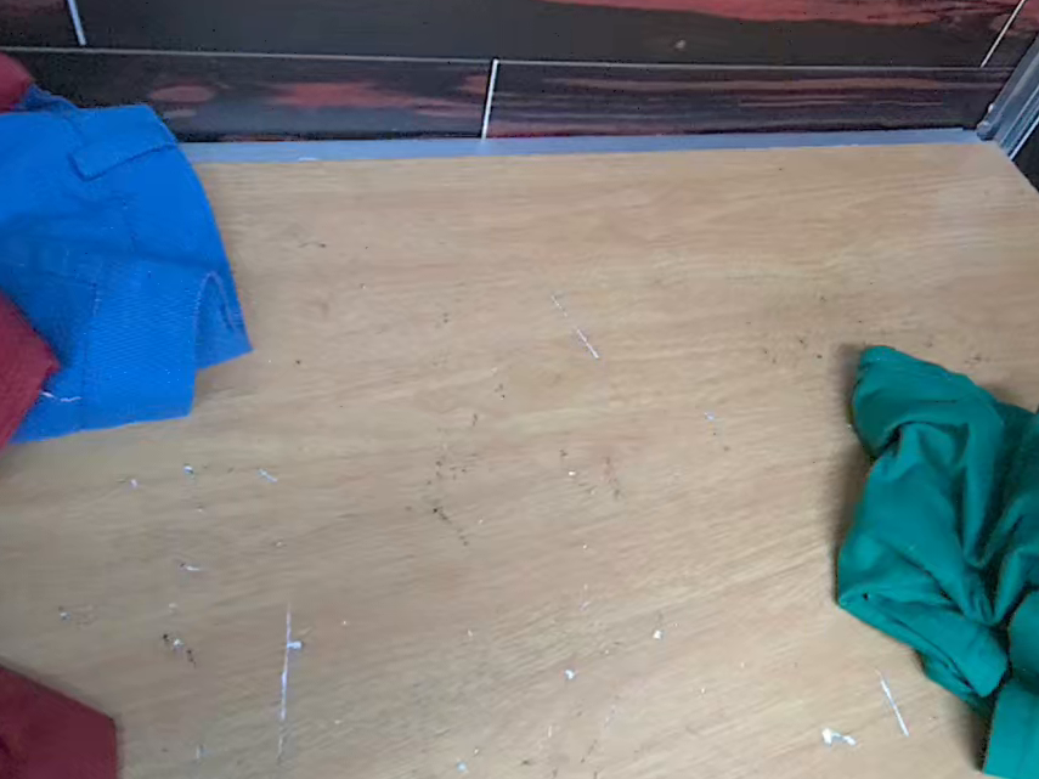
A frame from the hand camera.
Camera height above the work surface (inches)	13.5
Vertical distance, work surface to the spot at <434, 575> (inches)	0.0
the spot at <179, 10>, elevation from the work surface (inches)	2.9
